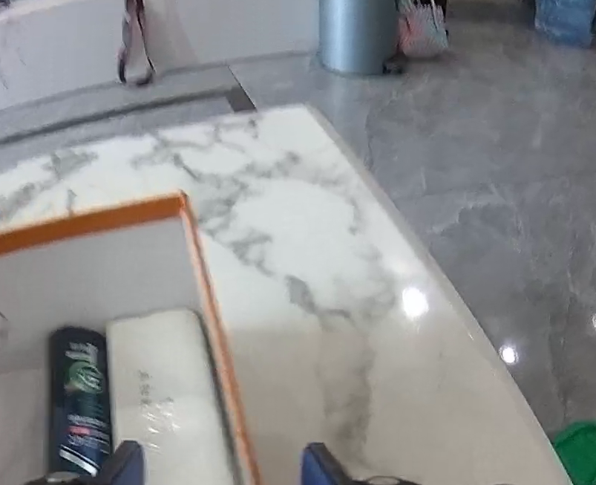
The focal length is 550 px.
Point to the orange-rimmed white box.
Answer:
[206, 298]

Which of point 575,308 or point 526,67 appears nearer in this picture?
point 575,308

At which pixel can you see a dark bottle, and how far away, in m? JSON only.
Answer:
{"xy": [80, 398], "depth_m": 0.287}

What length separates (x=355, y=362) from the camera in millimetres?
354

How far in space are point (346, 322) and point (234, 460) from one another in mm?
138

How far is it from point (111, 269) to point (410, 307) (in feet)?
0.68

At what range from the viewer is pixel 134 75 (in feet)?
5.44

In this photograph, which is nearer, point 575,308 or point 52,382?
point 52,382

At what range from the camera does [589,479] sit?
669 millimetres

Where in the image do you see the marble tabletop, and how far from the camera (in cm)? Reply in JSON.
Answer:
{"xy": [294, 179], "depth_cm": 51.1}

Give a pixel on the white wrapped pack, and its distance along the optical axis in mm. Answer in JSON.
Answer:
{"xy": [171, 417], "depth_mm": 285}

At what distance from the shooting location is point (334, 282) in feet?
1.34

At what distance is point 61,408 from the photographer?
0.28 meters

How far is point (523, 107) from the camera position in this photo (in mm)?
1581

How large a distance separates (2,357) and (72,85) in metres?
1.51

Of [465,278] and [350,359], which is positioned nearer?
[350,359]

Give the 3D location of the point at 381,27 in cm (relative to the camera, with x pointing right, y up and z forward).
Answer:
(26.5, 65.2, 159.6)

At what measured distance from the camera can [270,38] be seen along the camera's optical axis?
68.88 inches

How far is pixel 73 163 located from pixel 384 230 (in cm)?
32.0

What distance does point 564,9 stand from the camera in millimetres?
2028

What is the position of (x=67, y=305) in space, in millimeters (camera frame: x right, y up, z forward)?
(-139, -36, 317)
